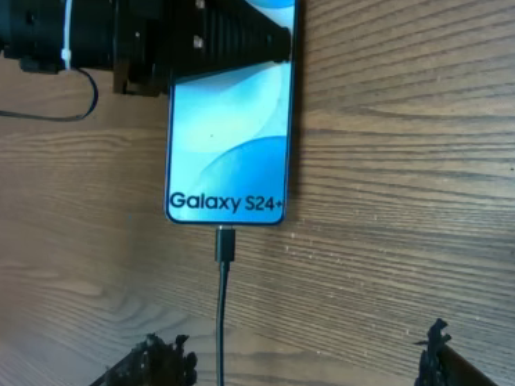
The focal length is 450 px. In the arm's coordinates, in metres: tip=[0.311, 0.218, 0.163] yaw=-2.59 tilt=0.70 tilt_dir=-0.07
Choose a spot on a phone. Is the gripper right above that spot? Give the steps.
Phone: at (230, 105)
Where the gripper would land: (491, 255)
Gap right in the image ≈ -0.140 m
Gap up in the image ≈ 0.085 m
Image right, in the arm's axes = (cos(yaw), sin(yaw)) = (cos(-2.59), sin(-2.59)) = (-0.852, -0.524)
Image up, in the arm's axes = (-sin(yaw), cos(yaw)) = (0.524, -0.852)
Move = gap right × image right + gap up × image up = -0.140 × (-0.852, -0.524) + 0.085 × (0.524, -0.852) = (0.164, 0.001) m
New position = tip + move = (0.311, 0.218) + (0.164, 0.001) = (0.475, 0.219) m
Length of the move = √(0.164² + 0.001²) = 0.164 m
Lined up (within 0.02 m)? 0.164 ≥ 0.02, so no
